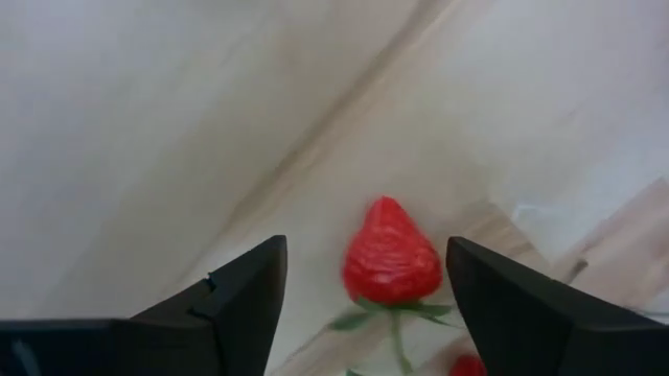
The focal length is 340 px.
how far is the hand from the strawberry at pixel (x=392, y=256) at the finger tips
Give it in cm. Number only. 1.2
